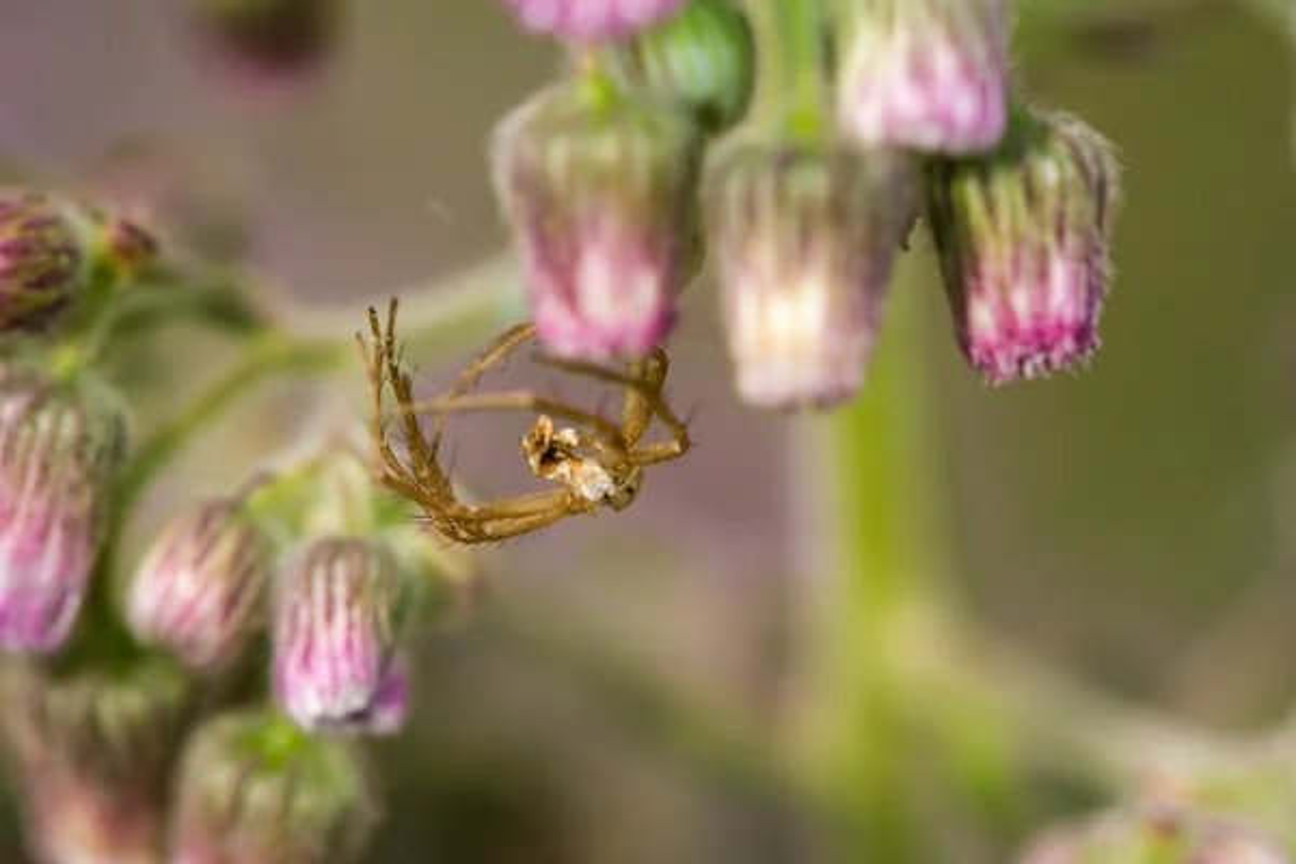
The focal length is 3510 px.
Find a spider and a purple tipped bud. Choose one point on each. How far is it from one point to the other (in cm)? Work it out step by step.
Spider: pixel (547, 448), depth ≈ 12.1 cm
Purple tipped bud: pixel (599, 214), depth ≈ 10.2 cm
Offset in the image plane ≈ 0.7 cm
Depth offset = 12.1 - 10.2 = 1.9 cm
Straight-line distance = √(offset in the image plane² + depth offset²) = √(0.7² + 1.9²) = 2.0 cm
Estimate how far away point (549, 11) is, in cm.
9.9
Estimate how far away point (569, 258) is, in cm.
10.3
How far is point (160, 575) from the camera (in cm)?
11.6
